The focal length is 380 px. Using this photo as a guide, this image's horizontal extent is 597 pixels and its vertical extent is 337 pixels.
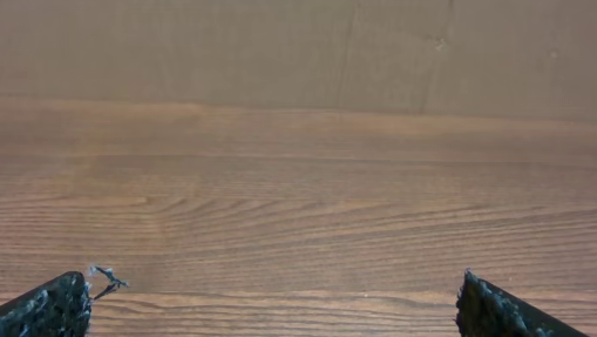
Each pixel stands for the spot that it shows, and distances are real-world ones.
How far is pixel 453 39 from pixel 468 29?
0.03 m

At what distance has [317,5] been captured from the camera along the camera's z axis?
552mm

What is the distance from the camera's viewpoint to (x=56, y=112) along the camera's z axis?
0.53 metres

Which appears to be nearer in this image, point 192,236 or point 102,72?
point 192,236

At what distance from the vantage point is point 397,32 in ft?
1.92

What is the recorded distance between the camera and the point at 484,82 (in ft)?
2.11

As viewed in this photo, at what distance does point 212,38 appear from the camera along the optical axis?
0.56 meters

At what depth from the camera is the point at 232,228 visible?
36.2 cm

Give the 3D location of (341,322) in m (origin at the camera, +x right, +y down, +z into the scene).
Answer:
(0.032, 0.114, 0.287)

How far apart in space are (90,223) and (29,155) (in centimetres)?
16.4

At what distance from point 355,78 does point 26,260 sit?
497 mm

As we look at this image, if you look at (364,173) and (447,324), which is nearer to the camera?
(447,324)

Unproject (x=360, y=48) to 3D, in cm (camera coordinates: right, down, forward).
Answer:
(9.6, -18.6, 59.2)

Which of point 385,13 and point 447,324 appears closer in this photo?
point 447,324

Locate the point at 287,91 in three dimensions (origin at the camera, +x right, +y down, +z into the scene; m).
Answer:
(-0.018, -0.125, 0.614)

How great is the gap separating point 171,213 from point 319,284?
0.528 ft

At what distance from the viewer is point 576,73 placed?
0.65 metres

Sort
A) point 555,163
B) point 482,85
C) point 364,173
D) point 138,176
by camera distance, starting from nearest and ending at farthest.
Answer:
point 138,176 → point 364,173 → point 555,163 → point 482,85

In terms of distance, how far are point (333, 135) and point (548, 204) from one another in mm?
273

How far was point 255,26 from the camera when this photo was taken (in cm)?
55.8

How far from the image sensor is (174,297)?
0.29m

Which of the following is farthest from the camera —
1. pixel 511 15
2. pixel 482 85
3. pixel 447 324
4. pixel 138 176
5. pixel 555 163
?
pixel 482 85

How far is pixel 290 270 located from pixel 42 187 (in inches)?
10.83
